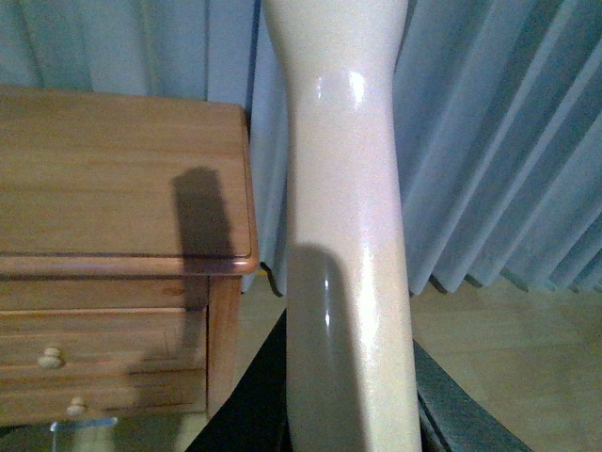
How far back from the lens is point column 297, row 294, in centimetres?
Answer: 7.2
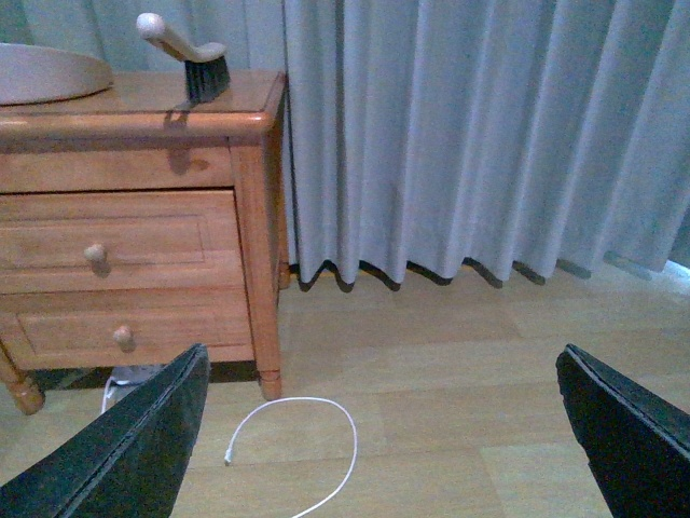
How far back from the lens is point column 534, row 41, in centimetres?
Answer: 77.2
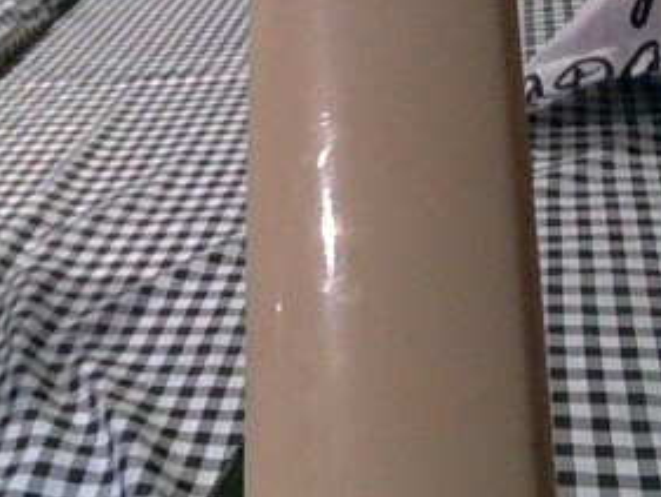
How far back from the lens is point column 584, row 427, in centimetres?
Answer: 54.7
